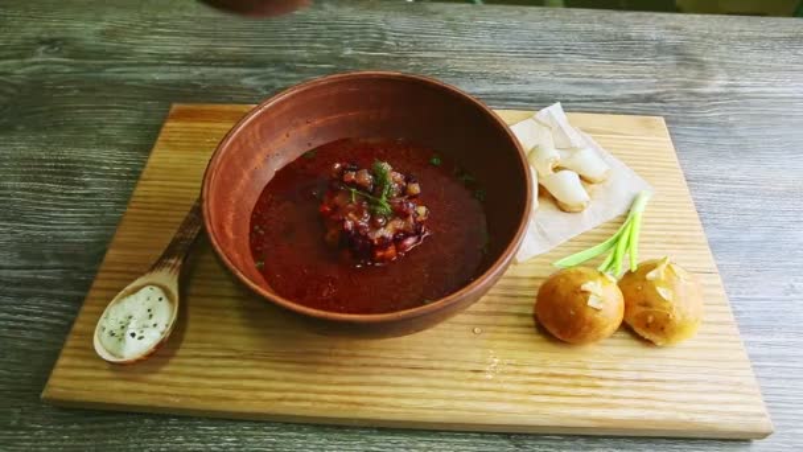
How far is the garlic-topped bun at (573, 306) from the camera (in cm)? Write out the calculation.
Edge pixels: (534, 305), (624, 305)
Real size ≈ 5.2 cm
Size in pixels = 624 − 534 = 90 px
Focal length ≈ 630 px
Distance = focal length × real size / size in pixels = 630 × 5.2 / 90 = 36.4 cm
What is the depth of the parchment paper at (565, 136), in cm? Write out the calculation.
Edge pixels: (516, 254), (651, 188)
Real size ≈ 10.6 cm
Size in pixels = √((651 − 516)² + (254 − 188)²) = 150 px
Distance = focal length × real size / size in pixels = 630 × 10.6 / 150 = 44.5 cm
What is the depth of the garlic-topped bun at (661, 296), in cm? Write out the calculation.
Edge pixels: (663, 257), (663, 346)
Real size ≈ 5.2 cm
Size in pixels = 346 − 257 = 89 px
Distance = focal length × real size / size in pixels = 630 × 5.2 / 89 = 36.8 cm
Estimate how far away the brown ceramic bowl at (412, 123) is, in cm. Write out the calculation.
Edge pixels: (200, 197), (533, 197)
Real size ≈ 22.8 cm
Size in pixels = 533 − 200 = 333 px
Distance = focal length × real size / size in pixels = 630 × 22.8 / 333 = 43.1 cm
